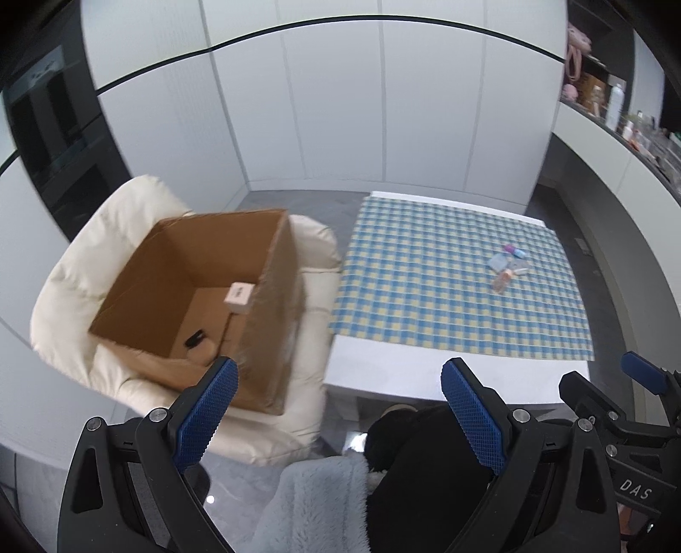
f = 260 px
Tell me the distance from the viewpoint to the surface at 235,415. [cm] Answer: about 40.7 cm
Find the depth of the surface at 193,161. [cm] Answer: about 107.0 cm
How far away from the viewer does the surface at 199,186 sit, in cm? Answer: about 116.0 cm
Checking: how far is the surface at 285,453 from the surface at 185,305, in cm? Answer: about 42.1 cm
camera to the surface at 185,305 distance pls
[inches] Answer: about 21.7 in
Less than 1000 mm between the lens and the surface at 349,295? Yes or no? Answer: yes
